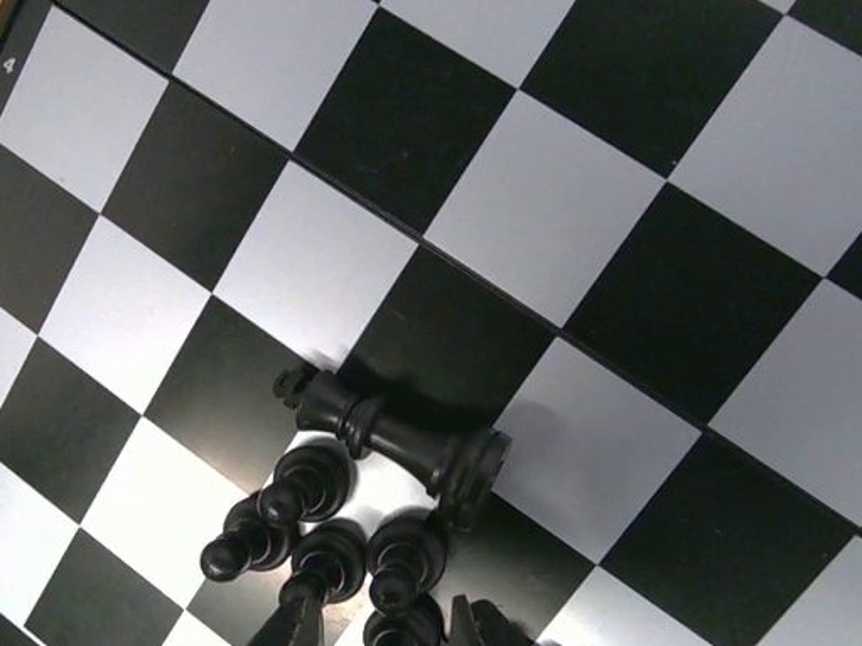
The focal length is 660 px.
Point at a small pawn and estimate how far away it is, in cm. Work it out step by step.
Location: (405, 549)
Endpoints: (368, 564), (446, 564)
Size in pixels = 446 - 368 = 78 px
Physical size ≈ 1.5 cm
Depth = focal length · physical size / size in pixels = 660 · 1.5 / 78 = 12.7 cm
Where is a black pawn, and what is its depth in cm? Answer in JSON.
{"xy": [252, 543], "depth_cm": 12.9}
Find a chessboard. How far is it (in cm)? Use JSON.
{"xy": [601, 228], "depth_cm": 12.0}
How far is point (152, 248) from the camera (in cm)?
14.0
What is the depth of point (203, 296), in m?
0.139
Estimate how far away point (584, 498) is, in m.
0.125
